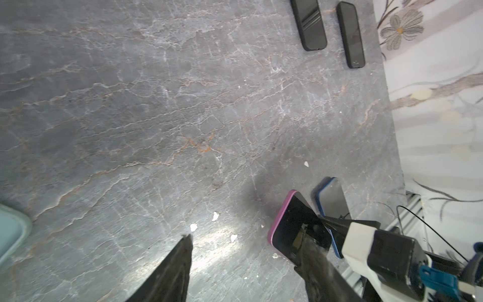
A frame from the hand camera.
### To close the sideways distance to the blue-edged phone seen at [331, 201], should the arm shift left or right as seen by the wrist camera?
right

### If the camera were focused on the blue-edged phone seen at [331, 201], would switching to the pink-edged phone seen at [295, 216] mean focusing farther away?
no

### Suppose the blue-edged phone seen at [331, 201] were carried across to the other side of the gripper. Would the gripper then be to the right of it, as the camera sees it?
yes

### Which would a lidar pulse from the camera bounce back from sooner: the pink-edged phone seen at [295, 216] or the blue-edged phone seen at [331, 201]?
the pink-edged phone

